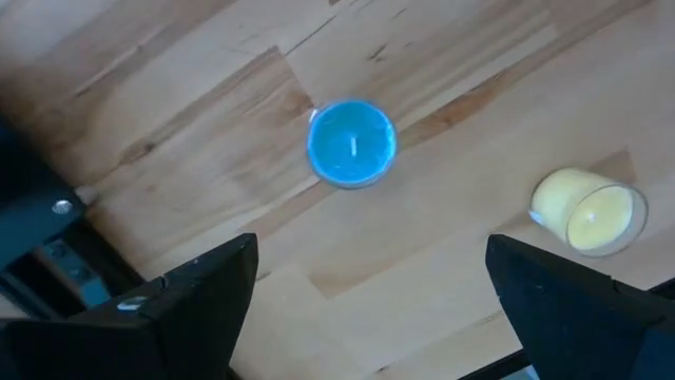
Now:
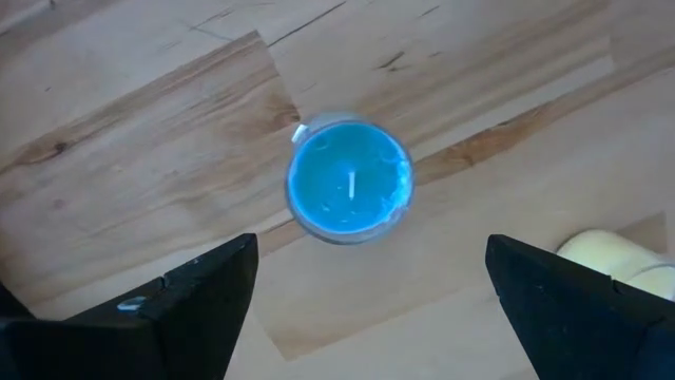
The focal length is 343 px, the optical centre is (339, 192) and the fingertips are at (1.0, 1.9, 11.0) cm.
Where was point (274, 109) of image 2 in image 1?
[294, 101]
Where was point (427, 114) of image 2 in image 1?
[410, 90]
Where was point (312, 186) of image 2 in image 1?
[326, 151]
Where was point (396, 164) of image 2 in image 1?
[384, 128]
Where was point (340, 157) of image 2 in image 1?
[343, 128]
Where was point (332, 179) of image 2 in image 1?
[340, 145]
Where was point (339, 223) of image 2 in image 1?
[348, 175]
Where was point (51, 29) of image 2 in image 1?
[139, 64]
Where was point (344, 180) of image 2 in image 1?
[348, 144]
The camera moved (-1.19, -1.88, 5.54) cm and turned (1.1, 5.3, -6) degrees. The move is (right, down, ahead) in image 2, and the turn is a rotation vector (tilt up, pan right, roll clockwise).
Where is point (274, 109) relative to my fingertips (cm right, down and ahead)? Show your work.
Same point in image 1: (294, 101)
Lens distortion: small
Corrected for the turn = (294, 101) rotated by (-1.1, -5.3, 6) degrees = (271, 101)
Shift in y = 101 - 109 = -8 px, too small to triangulate
Estimated depth ~ 16.1 cm
Right of the camera = (x - centre x) * depth / focal length = (274 - 339) * 16.1 / 343 = -3.1 cm
Down from the camera = (y - centre y) * depth / focal length = (109 - 192) * 16.1 / 343 = -3.9 cm
Offset = (right, down, depth) - fingertips = (-3.1, -3.9, 16.1) - (1.0, 1.9, 11.0) = (-4.1, -5.8, 5.1) cm
Between the fingers? no
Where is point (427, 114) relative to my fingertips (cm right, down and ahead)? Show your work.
Same point in image 1: (410, 90)
Lens distortion: small
Corrected for the turn = (410, 90) rotated by (-1.1, -5.3, 6) degrees = (387, 105)
Shift in x = 387 - 427 = -40 px
Pixels from centre = 387 - 339 = 48 px
Depth = (focal length * move right - pixels from centre * move ahead) / shift = (343 * (-1.19) - 48 * 5.54) / (-40) = (-408.17 - 265.92) / (-40) = -674.09 / (-40) = 16.9 cm
Right of the camera = (x - centre x) * depth / focal length = (427 - 339) * 16.9 / 343 = 4.3 cm
Down from the camera = (y - centre y) * depth / focal length = (114 - 192) * 16.9 / 343 = -3.8 cm
Offset = (right, down, depth) - fingertips = (4.3, -3.8, 16.9) - (1.0, 1.9, 11.0) = (3.3, -5.7, 5.9) cm
Between the fingers? no
